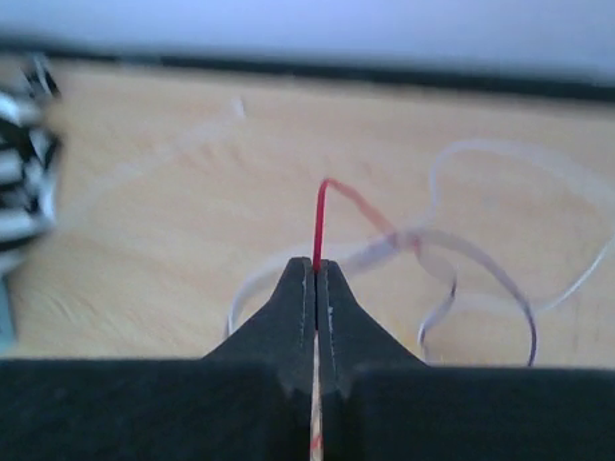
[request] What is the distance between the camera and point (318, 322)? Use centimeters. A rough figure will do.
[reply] 10
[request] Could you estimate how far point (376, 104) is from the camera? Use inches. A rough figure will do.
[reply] 17
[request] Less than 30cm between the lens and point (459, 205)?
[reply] No.
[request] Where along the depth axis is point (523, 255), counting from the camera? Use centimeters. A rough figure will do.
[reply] 36
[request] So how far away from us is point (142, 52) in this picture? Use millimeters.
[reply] 564
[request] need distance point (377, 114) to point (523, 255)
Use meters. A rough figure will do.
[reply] 0.16
